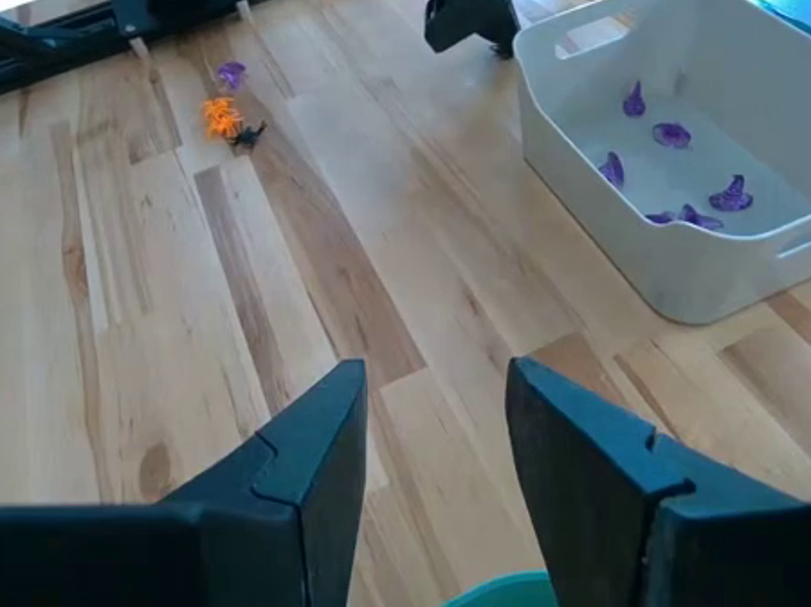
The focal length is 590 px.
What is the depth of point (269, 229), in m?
0.398
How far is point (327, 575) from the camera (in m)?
0.071
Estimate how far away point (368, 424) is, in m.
0.304
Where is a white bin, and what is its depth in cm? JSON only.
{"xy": [801, 123], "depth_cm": 33.3}
